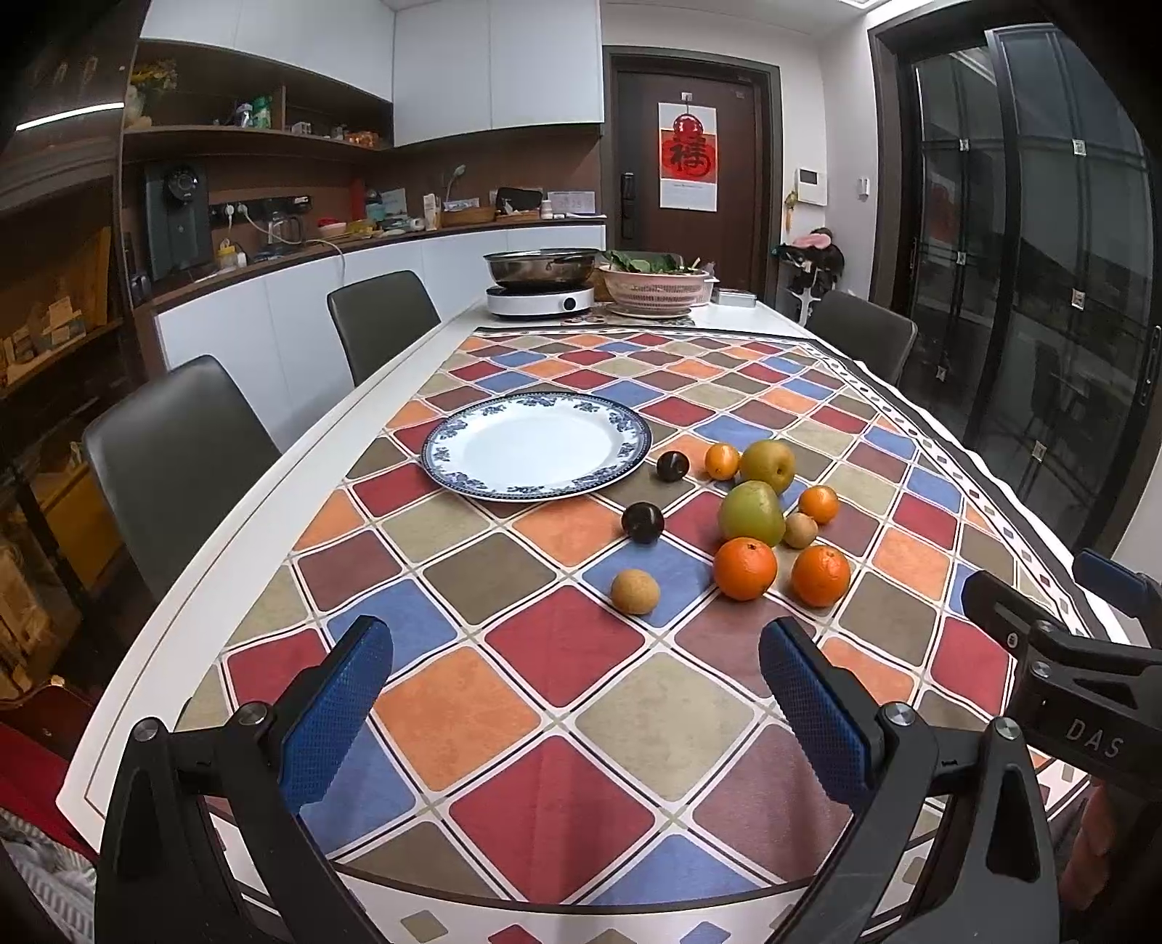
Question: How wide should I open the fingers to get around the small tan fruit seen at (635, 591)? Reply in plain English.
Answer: The small tan fruit seen at (635, 591) is roughly 2.9 cm across.

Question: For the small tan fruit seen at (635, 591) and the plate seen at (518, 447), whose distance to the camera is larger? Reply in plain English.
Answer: From the camera's viewpoint, the farther of the small tan fruit seen at (635, 591) and the plate seen at (518, 447) is the plate.

